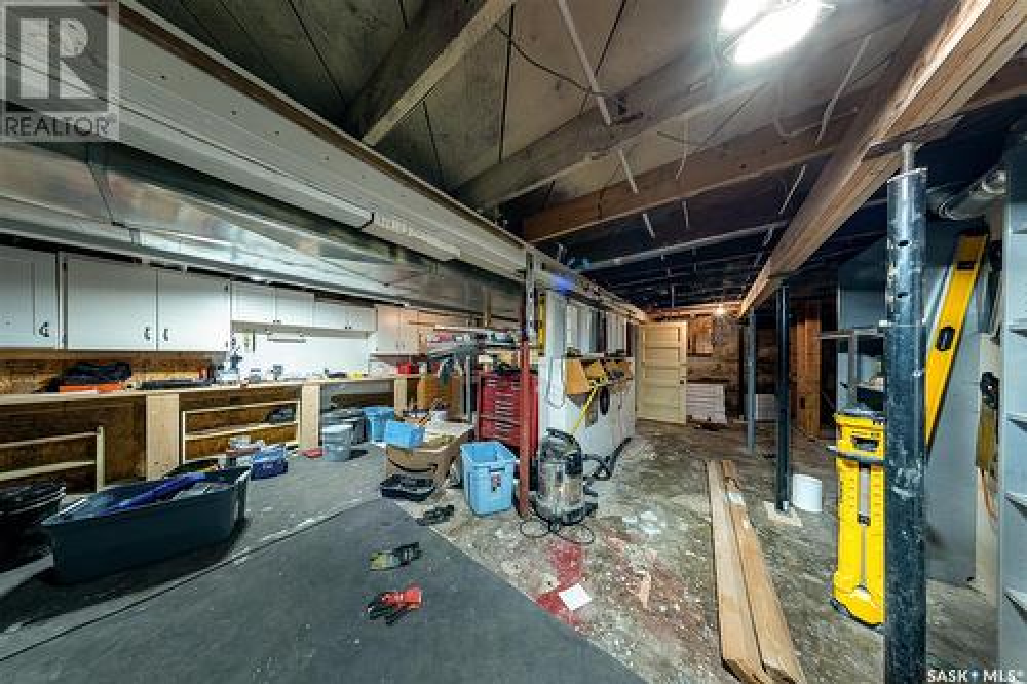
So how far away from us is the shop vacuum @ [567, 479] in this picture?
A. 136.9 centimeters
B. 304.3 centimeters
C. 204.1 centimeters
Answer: C. 204.1 centimeters
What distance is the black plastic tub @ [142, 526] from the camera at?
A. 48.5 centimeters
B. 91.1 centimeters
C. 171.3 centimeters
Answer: C. 171.3 centimeters
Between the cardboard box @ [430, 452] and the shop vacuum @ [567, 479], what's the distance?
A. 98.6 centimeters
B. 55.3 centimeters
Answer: A. 98.6 centimeters
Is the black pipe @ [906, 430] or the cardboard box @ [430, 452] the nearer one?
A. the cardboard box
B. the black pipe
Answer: B. the black pipe
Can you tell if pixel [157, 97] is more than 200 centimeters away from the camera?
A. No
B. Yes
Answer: A. No
